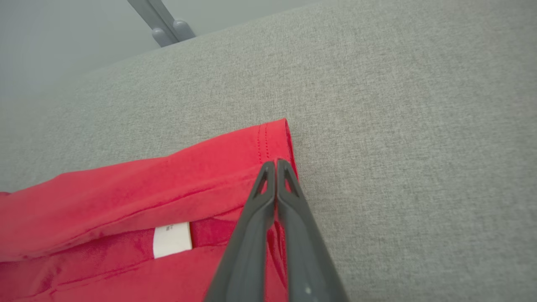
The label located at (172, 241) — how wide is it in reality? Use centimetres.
1.8cm or so.

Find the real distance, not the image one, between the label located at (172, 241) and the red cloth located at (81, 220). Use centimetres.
That's roughly 7.4cm.

